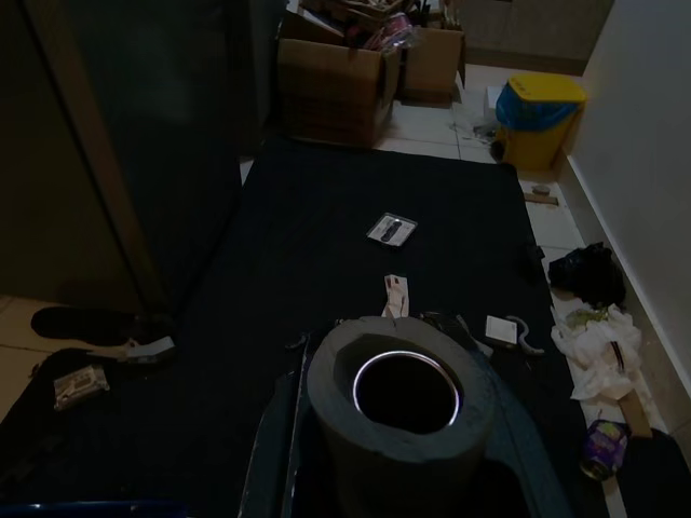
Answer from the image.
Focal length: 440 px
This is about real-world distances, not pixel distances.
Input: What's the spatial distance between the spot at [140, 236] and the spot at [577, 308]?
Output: 100.8 cm.
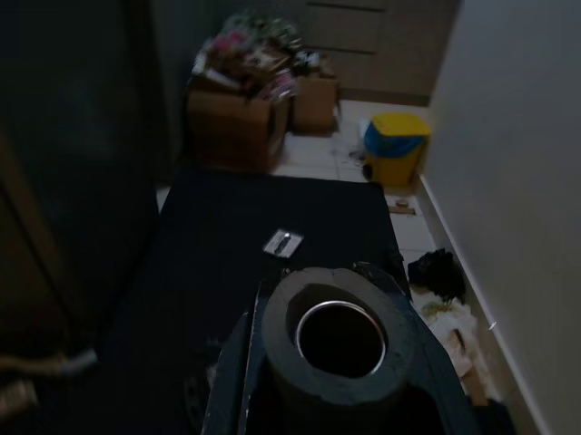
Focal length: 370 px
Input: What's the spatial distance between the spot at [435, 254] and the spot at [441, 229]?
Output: 18.9 cm.
